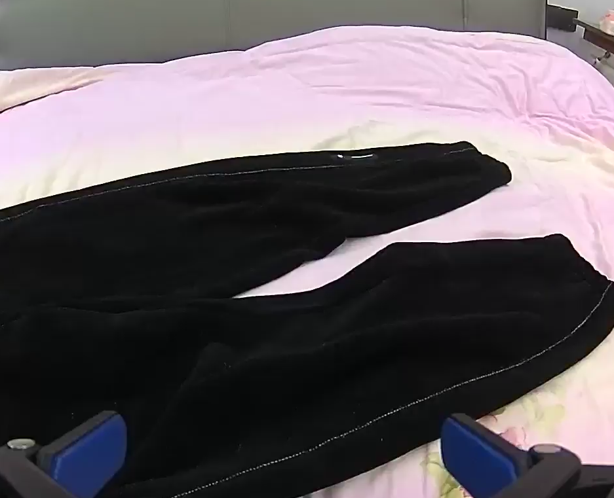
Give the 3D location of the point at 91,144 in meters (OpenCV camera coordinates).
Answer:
(-0.356, -0.180, 0.748)

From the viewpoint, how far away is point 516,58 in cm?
104.0

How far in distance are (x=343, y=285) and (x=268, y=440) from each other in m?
0.186

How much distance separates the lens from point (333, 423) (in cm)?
36.5

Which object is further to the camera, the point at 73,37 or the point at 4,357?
the point at 73,37

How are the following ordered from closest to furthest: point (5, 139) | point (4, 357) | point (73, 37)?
point (4, 357) < point (5, 139) < point (73, 37)

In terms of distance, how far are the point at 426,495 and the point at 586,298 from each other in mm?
334

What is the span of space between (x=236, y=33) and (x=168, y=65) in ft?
0.830

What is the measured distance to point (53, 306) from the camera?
1.388 feet

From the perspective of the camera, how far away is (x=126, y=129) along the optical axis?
78.7cm

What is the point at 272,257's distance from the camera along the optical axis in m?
0.550

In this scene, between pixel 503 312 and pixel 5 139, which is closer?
pixel 503 312

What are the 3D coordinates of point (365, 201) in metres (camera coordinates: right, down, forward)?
(0.074, -0.061, 0.621)

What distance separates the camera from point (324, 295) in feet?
1.601

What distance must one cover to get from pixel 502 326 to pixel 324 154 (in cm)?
38.3

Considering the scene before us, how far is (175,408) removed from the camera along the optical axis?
37.0 centimetres

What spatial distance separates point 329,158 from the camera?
70.6 cm

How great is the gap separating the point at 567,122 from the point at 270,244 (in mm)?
767

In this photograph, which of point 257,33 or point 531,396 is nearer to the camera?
point 531,396

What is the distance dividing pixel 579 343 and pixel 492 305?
11.2 cm

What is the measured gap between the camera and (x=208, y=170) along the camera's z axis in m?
0.674

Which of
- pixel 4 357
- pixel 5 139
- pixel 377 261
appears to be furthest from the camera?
pixel 5 139

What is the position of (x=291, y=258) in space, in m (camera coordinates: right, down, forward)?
(-0.017, 0.011, 0.545)
